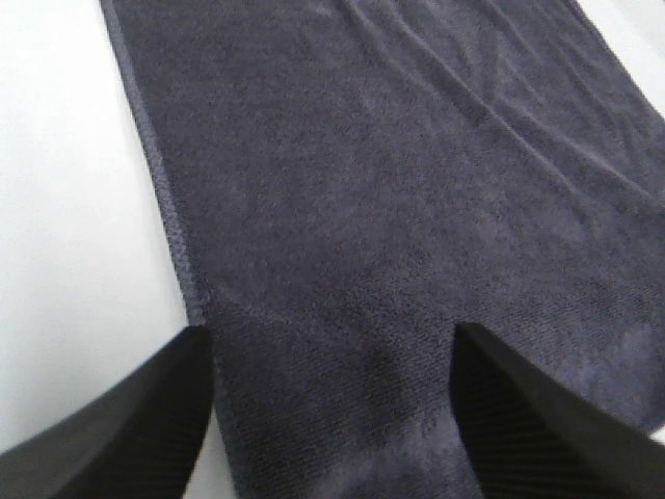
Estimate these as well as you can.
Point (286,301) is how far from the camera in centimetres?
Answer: ~18.3 cm
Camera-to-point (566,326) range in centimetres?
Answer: ~22.4 cm
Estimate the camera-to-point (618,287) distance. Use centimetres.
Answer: ~24.2 cm
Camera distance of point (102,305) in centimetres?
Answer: ~16.4 cm
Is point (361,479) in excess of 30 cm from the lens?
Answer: Nope
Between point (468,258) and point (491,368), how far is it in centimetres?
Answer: ~13.3 cm
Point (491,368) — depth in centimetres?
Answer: ~9.6 cm
